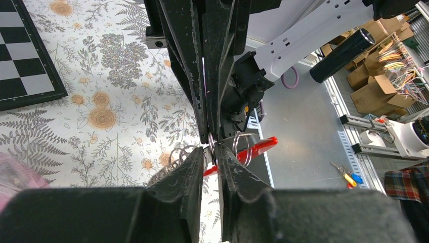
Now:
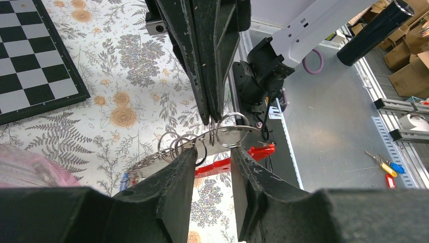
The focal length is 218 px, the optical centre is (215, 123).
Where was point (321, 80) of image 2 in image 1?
[295, 94]
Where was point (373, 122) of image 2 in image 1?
[338, 136]
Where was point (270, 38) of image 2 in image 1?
[254, 52]
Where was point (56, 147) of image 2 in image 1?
[25, 147]
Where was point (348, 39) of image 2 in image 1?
[319, 58]
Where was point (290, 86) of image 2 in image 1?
[268, 98]
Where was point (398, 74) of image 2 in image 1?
[359, 93]
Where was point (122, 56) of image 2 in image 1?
[104, 56]
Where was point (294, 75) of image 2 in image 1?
[272, 88]
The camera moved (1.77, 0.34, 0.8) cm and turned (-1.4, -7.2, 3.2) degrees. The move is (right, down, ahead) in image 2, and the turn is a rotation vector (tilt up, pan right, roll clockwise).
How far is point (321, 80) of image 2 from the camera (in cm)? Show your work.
In image 1: (295, 94)
Lens distortion: small
Corrected for the turn = (295, 94) rotated by (1.4, 7.2, -3.2) degrees = (326, 81)
Disparity in x = 326 - 321 = 5 px, too small to triangulate
Depth ≈ 66.8 cm
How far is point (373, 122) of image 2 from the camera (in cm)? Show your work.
In image 1: (338, 136)
Lens distortion: small
Corrected for the turn = (338, 136) rotated by (1.4, 7.2, -3.2) degrees = (377, 123)
Disparity in x = 377 - 373 = 4 px, too small to triangulate
Depth ≈ 65.6 cm
